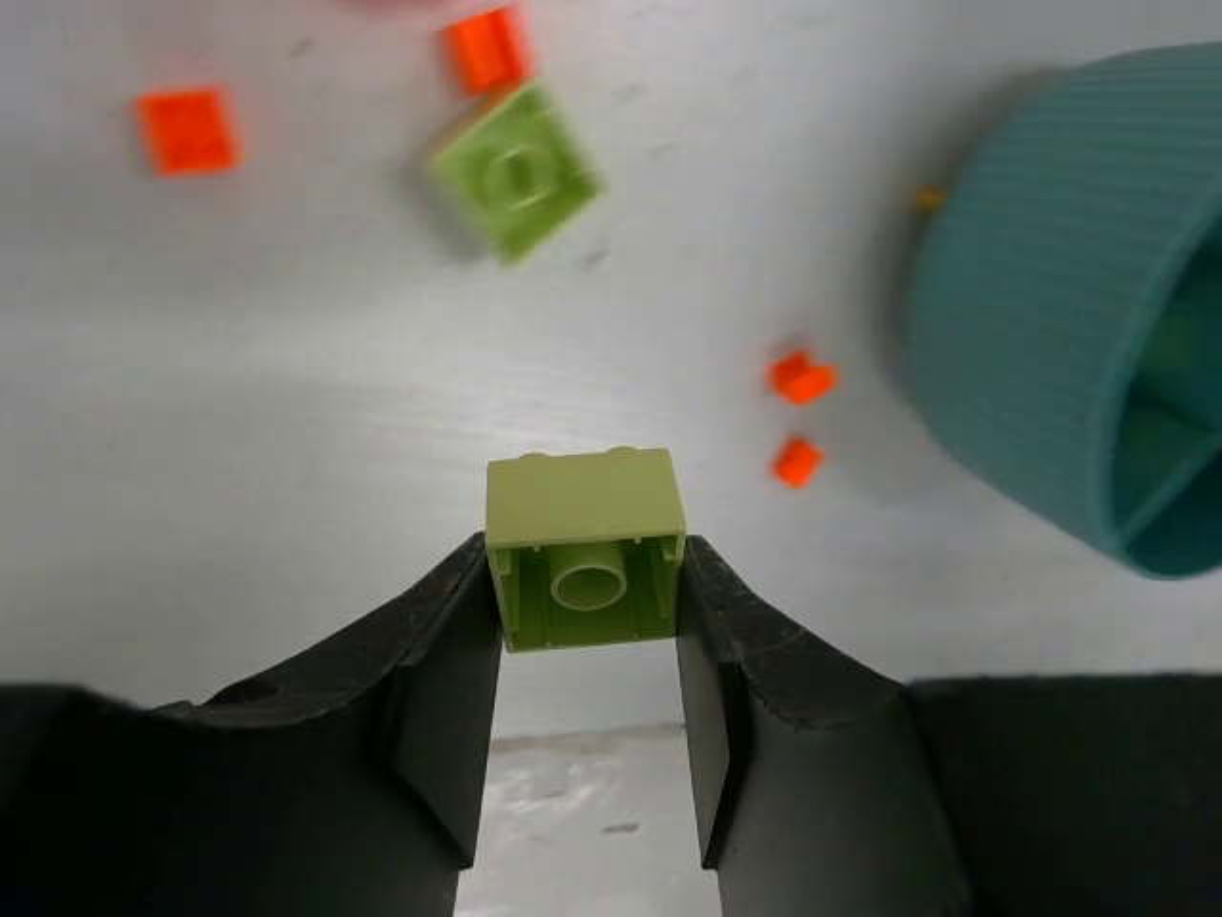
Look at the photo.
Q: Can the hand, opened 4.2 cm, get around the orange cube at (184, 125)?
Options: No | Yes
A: Yes
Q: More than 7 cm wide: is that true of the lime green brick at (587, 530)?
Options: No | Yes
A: No
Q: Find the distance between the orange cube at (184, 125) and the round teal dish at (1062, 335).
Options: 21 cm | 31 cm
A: 21 cm
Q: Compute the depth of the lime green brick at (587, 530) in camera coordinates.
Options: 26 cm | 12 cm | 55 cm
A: 12 cm
